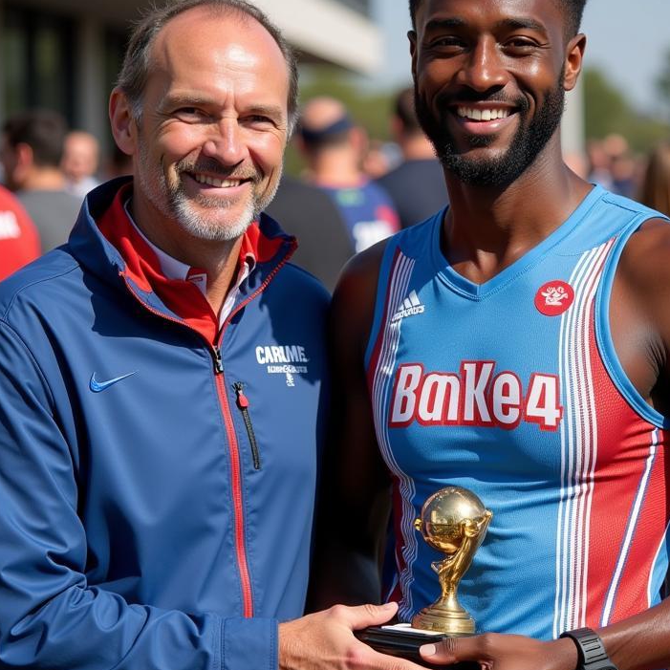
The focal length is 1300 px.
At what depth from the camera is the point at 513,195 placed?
7.89 ft

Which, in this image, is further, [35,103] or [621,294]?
[35,103]

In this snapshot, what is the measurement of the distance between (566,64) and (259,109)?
1.93 feet

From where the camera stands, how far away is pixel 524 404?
2225mm

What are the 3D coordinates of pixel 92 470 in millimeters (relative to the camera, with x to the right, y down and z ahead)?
(-419, 234, 2249)

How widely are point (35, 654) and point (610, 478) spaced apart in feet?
3.31

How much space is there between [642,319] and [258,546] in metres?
0.80

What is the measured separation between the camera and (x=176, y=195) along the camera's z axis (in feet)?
8.02

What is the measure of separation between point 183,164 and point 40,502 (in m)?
0.69

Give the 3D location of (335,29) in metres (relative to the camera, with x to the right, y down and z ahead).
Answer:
(0.00, -7.08, 30.13)

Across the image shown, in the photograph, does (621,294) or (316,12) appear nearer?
(621,294)

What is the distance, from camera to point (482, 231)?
2434mm

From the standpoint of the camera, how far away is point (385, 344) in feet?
7.99

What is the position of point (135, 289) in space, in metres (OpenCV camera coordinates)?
(-0.36, -0.08, 2.34)

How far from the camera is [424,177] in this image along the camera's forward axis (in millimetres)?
6988

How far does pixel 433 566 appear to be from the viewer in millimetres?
2235

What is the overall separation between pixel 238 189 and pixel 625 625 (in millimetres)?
1064

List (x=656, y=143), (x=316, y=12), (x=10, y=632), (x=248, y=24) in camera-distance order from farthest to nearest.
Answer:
(x=316, y=12), (x=656, y=143), (x=248, y=24), (x=10, y=632)

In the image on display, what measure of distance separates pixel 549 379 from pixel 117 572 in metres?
0.83

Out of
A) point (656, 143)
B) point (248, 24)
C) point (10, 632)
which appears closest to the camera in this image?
point (10, 632)

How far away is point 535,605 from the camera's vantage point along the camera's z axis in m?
2.25

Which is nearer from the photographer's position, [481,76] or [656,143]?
[481,76]

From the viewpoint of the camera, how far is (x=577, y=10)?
249 centimetres
